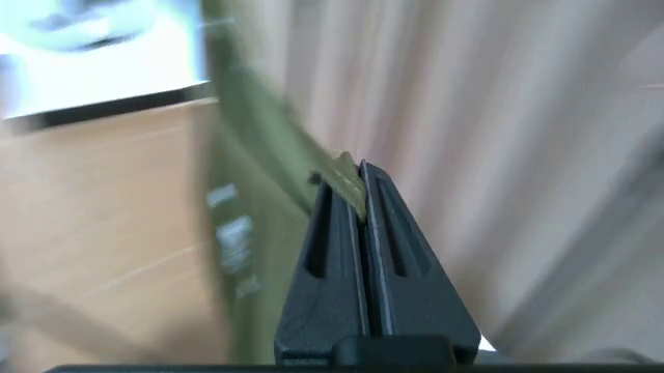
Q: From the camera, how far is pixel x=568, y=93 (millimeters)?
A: Around 629 mm.
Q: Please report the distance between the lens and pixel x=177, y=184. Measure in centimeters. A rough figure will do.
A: Pixel x=177, y=184 sits about 140 cm away.
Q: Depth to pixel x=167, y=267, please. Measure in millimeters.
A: 1104 mm from the camera.
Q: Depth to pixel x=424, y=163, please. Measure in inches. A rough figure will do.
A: It's 36 in away.
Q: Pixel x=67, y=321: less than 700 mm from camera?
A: no
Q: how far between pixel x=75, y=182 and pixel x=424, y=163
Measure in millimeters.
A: Somewhere around 1384 mm.
